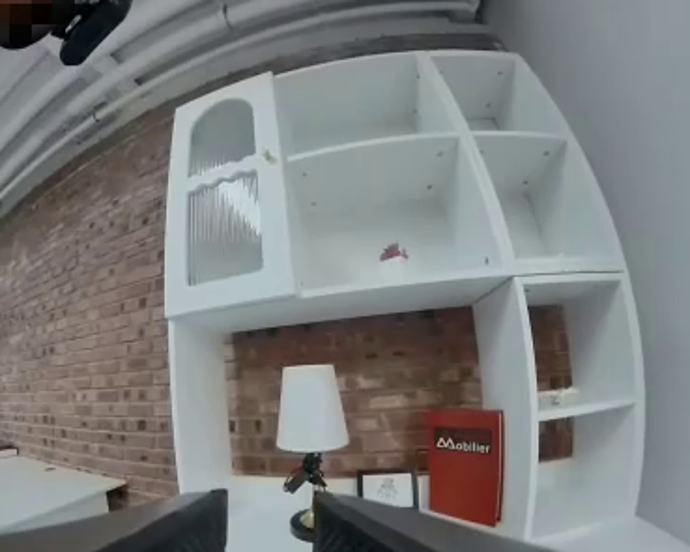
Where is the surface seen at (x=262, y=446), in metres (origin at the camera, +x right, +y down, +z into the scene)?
(-0.232, 0.507, 0.719)

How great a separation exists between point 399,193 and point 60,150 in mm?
2042

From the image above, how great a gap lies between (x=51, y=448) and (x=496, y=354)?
6.056ft

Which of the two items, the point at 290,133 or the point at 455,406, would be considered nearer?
the point at 455,406

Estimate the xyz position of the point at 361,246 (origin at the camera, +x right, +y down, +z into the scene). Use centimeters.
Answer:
(4.8, -8.4, 83.0)

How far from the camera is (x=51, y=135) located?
3.616 ft

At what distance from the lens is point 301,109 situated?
2.839ft

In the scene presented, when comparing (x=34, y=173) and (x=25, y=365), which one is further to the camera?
(x=34, y=173)

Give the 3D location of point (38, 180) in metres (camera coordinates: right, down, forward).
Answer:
(-2.067, -0.874, 1.329)

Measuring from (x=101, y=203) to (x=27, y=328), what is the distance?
0.859 metres

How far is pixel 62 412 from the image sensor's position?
0.778 meters

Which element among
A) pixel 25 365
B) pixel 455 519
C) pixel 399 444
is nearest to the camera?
pixel 455 519

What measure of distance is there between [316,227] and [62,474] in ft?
4.785

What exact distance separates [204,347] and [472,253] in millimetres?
694

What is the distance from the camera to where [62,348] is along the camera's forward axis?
0.884m

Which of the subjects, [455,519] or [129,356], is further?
[129,356]

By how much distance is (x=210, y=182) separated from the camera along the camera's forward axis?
2.064 ft

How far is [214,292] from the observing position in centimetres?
53.7

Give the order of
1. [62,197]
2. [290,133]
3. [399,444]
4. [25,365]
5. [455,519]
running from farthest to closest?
1. [62,197]
2. [25,365]
3. [290,133]
4. [399,444]
5. [455,519]

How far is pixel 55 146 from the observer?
3.723 feet

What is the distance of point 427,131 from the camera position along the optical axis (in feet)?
2.766

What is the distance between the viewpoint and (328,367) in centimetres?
57.9

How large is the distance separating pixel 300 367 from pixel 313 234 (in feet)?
1.385
